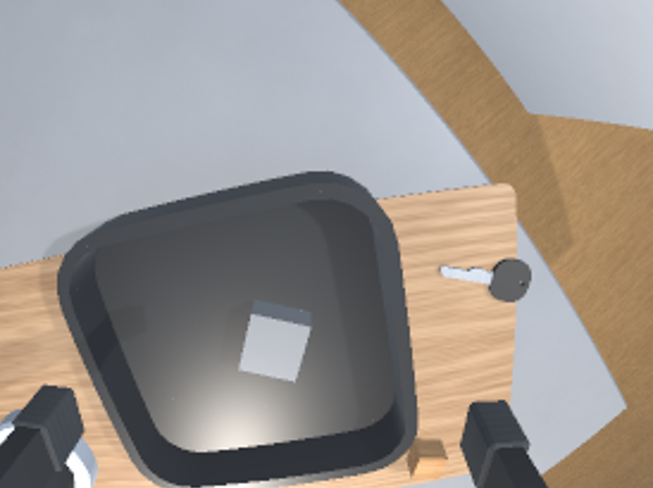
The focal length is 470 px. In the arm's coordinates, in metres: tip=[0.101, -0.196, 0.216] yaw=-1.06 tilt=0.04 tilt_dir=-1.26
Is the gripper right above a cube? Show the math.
Cube: pixel (427, 458)
Going straight down, the gripper lands at: (284, 229)
Error right in the image ≈ 0.094 m
Error up in the image ≈ -0.151 m
Image right, in the arm's axes = (cos(yaw), sin(yaw)) = (cos(-1.06), sin(-1.06)) = (0.489, -0.872)
Image up, in the arm's axes = (-sin(yaw), cos(yaw)) = (0.872, 0.489)
Move = error right × image right + error up × image up = 0.094 × (0.489, -0.872) + (-0.151) × (0.872, 0.489) = (-0.086, -0.156) m
New position = tip + move = (0.101, -0.196) + (-0.086, -0.156) = (0.015, -0.352) m
Length of the move = √((-0.086)² + (-0.156)²) = 0.178 m
Lined up (within 0.02 m)? 0.178 ≥ 0.02, so no
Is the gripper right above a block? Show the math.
Block: pixel (275, 341)
Going straight down, the gripper lands at: (284, 229)
Error right in the image ≈ -0.005 m
Error up in the image ≈ -0.058 m
Image right, in the arm's axes = (cos(yaw), sin(yaw)) = (cos(-1.06), sin(-1.06)) = (0.489, -0.872)
Image up, in the arm's axes = (-sin(yaw), cos(yaw)) = (0.872, 0.489)
Move = error right × image right + error up × image up = -0.005 × (0.489, -0.872) + (-0.058) × (0.872, 0.489) = (-0.053, -0.024) m
New position = tip + move = (0.101, -0.196) + (-0.053, -0.024) = (0.048, -0.220) m
Length of the move = √((-0.053)² + (-0.024)²) = 0.058 m
Lined up (within 0.02 m)? 0.058 ≥ 0.02, so no
